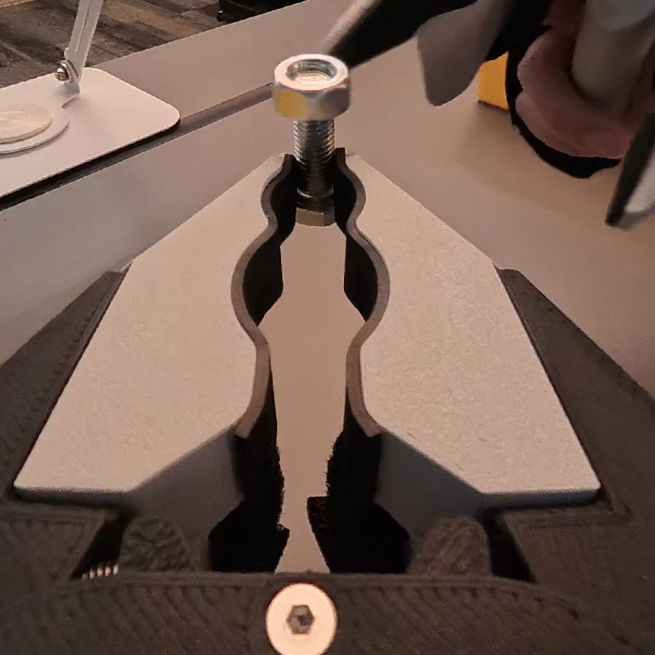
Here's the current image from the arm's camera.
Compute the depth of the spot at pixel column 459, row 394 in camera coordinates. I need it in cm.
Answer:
The spot at pixel column 459, row 394 sits about 7.8 centimetres away.
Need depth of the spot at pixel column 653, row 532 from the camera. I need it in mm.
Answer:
It's about 66 millimetres away.
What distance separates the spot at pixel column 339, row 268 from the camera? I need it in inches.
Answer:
The spot at pixel column 339, row 268 sits about 13.4 inches away.
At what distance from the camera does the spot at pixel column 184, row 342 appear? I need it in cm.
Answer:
The spot at pixel column 184, row 342 sits about 8.4 centimetres away.
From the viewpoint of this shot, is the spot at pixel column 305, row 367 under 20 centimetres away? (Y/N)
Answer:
N
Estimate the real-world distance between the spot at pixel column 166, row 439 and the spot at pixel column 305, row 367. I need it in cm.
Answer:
22.1 centimetres or so.
